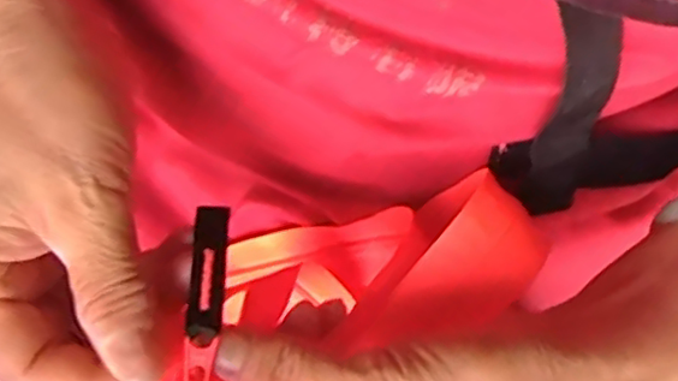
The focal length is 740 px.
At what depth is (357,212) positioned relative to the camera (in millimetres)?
315

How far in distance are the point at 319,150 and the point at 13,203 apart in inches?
4.14

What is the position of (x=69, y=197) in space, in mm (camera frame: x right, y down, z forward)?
(-79, 2, 215)

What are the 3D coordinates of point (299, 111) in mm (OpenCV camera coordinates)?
(-14, -28, 262)

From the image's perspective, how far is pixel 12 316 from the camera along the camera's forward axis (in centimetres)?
21.8

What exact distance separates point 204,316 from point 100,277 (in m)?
0.034

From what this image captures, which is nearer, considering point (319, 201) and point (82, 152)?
point (82, 152)

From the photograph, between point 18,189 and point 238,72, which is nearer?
point 18,189

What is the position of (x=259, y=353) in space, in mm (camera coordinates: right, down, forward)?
(-25, 50, 227)

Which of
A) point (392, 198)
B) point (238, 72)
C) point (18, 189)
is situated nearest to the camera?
point (18, 189)

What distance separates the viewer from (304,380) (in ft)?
0.722

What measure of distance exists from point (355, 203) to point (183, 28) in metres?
0.105

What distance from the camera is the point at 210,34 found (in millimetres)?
251

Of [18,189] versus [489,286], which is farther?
[489,286]

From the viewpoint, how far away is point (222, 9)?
0.245 meters

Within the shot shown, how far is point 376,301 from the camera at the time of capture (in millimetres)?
256

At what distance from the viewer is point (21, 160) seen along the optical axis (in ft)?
0.699

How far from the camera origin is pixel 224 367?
22.9 centimetres

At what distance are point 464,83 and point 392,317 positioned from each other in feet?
0.273

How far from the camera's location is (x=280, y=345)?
0.745ft

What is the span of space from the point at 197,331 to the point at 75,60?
0.296ft

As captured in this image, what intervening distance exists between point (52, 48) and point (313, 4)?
0.082 metres

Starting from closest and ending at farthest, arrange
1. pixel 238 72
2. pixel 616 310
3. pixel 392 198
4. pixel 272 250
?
1. pixel 616 310
2. pixel 238 72
3. pixel 392 198
4. pixel 272 250
